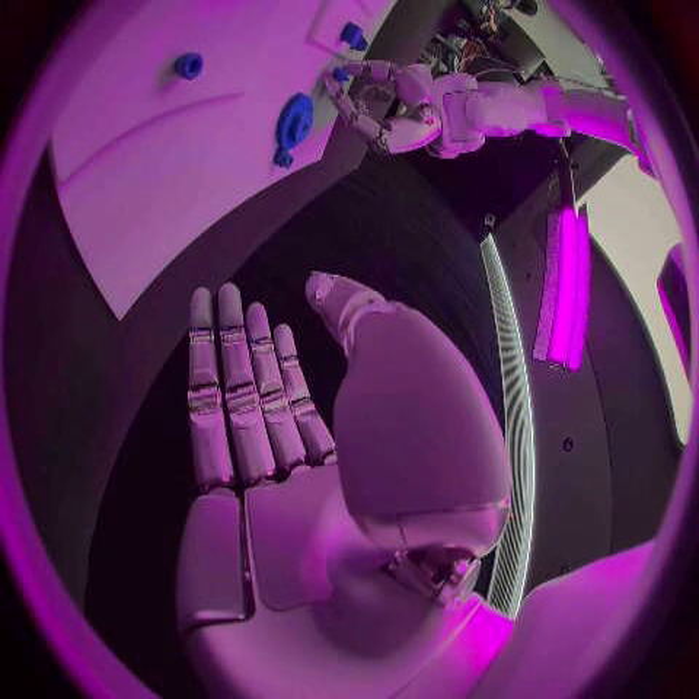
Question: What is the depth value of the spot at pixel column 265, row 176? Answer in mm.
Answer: 208 mm

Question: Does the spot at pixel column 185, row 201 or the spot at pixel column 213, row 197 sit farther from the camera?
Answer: the spot at pixel column 213, row 197

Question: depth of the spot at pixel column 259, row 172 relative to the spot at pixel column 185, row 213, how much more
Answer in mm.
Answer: 68 mm

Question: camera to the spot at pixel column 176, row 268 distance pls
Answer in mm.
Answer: 158 mm

